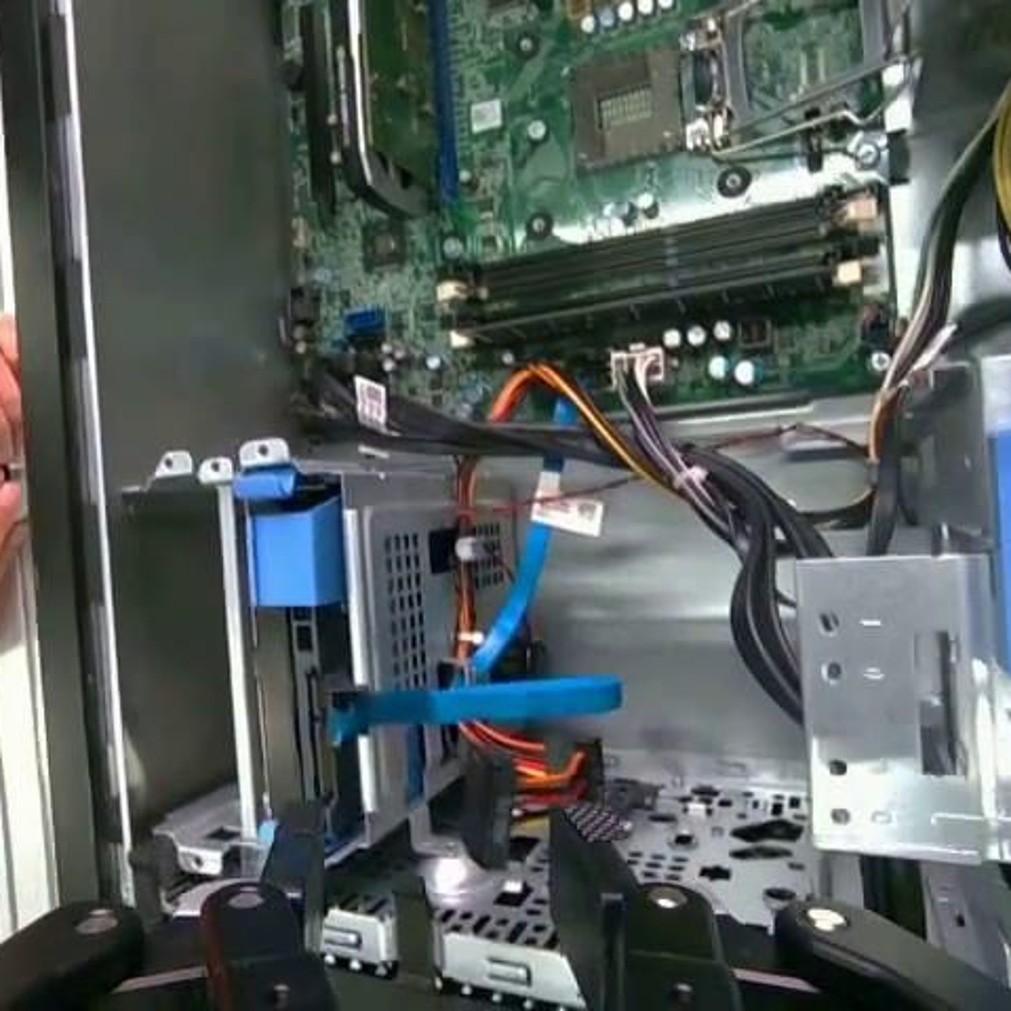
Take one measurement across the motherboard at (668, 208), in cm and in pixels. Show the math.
True size ~ 24.7 cm
Edge pixels: (293, 208), (883, 208)
Size in the image = 883 - 293 = 590 px
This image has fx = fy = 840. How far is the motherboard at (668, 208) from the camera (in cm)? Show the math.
Distance = focal length * true size / size in the image = 840 * 24.7 / 590 = 35.2 cm
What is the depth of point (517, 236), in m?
0.349
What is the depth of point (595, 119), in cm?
33.1
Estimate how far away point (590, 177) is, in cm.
33.4
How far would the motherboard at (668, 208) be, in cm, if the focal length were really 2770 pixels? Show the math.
Distance = focal length * true size / size in the image = 2770 * 24.7 / 590 = 116.0 cm
